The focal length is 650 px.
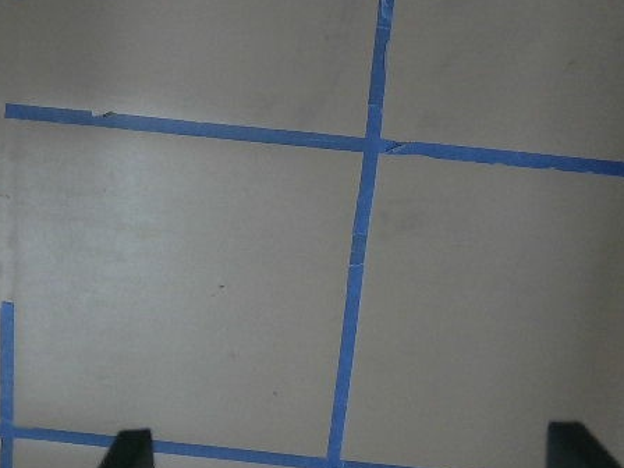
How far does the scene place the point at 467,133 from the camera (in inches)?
17.14

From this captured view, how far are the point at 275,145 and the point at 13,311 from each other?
8.92 inches

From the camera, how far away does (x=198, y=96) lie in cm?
43.1

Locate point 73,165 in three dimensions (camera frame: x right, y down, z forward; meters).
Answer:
(-0.165, -0.048, 0.443)

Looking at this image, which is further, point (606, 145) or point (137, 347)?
point (137, 347)

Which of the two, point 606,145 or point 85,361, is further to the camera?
point 85,361

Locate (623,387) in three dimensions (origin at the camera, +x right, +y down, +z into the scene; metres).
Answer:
(0.224, 0.111, 0.477)

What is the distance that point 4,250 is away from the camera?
18.03 inches

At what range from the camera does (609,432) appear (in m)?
0.485

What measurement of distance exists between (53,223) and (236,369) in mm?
167

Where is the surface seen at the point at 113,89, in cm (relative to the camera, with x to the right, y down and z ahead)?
(-13.4, -9.7, 43.0)

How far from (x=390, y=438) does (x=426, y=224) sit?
6.44 inches

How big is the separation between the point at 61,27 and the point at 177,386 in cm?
26.5

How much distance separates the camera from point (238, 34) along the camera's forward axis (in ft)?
1.384

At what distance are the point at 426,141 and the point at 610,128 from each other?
0.122 metres

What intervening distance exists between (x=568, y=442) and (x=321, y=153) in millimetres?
322

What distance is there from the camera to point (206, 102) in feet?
1.418

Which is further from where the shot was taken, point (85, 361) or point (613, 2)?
point (85, 361)

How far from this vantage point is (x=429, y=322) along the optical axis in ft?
1.532

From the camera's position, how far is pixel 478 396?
480mm

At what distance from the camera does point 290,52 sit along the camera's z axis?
42.4 centimetres
